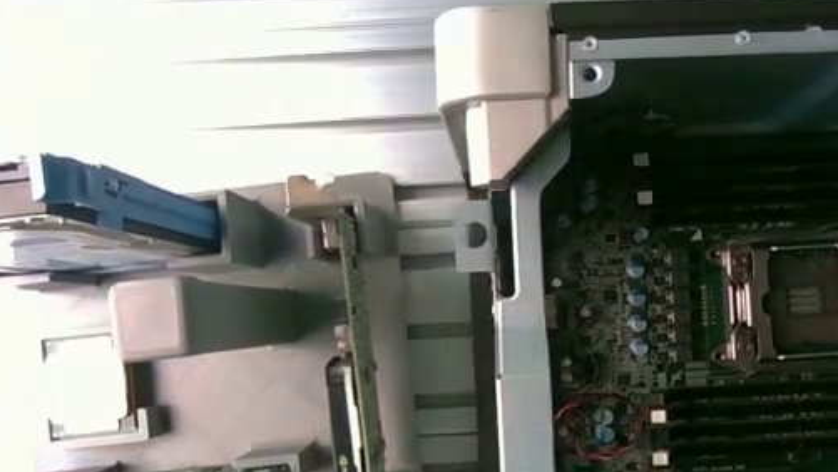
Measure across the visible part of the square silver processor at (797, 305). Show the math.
True size ≈ 7.4 cm
Endpoints: (792, 231), (802, 368)
Apparent size = √((802 - 792)² + (368 - 231)²) = 137 px
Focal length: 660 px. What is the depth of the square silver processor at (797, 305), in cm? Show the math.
Depth = focal length · true size / apparent size = 660 · 7.4 / 137 = 35.6 cm
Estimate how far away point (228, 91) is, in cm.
37.9
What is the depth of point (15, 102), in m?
0.38
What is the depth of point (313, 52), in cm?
38.0
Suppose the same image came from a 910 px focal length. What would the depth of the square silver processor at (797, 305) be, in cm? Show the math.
Depth = focal length · true size / apparent size = 910 · 7.4 / 137 = 49.2 cm
